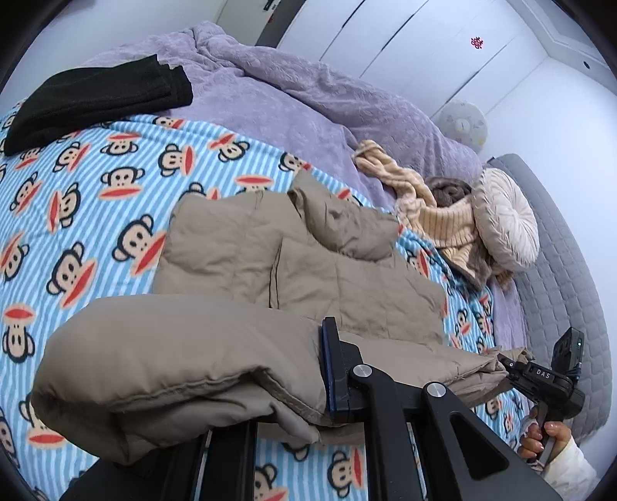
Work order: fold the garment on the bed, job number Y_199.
What's the distance to the cream ribbed sweater at pixel (444,224) from the camera position?
=> 62.3 centimetres
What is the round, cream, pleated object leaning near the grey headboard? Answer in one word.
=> Cushion
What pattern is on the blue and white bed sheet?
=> Stripes with cartoon monkey faces
Figure out whether the round pleated cushion at pixel (505,216) or the lilac quilt at pixel (309,89) is nearer the camera.
=> the round pleated cushion
What distance separates the spot at (453,114) from the camera?
=> 142.5 centimetres
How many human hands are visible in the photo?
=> One human hand is visible.
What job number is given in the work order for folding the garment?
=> The job number is Y_199.
Please report the distance between the lens and the beige quilted puffer jacket at pixel (309,270).
=> 33.3 centimetres
